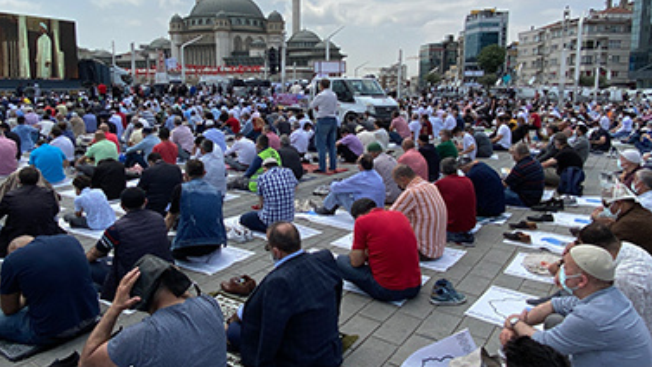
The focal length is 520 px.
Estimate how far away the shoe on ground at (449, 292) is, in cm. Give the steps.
Opposite edges: (429, 296), (465, 296)
Physical span ~ 36.3 cm
Span in pixels = 465 - 429 = 36 px
Distance from the camera = focal length * physical span / span in pixels = 520 * 36.3 / 36 = 524.3 cm
